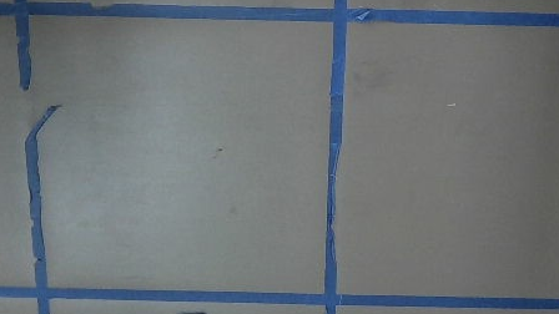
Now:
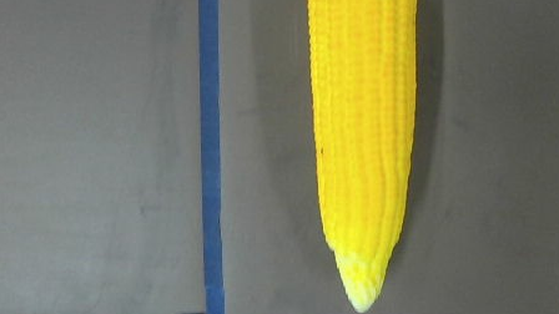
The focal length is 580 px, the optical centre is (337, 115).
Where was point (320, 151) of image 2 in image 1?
out of view
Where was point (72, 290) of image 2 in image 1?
out of view
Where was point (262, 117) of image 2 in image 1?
out of view
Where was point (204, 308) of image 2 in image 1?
out of view
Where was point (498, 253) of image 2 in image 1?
out of view
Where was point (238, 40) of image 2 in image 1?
out of view
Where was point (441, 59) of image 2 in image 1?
out of view
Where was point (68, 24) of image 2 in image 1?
out of view
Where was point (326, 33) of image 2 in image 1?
out of view
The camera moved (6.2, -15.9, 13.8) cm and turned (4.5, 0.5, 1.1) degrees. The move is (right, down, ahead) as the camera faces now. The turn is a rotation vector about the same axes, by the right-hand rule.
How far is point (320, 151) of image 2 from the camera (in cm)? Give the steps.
Match in image 1: out of view, so can't triangulate
Estimated depth ≈ 26.9 cm
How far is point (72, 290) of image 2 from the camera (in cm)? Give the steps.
Match in image 1: out of view, so can't triangulate
Estimated depth ≈ 30.7 cm
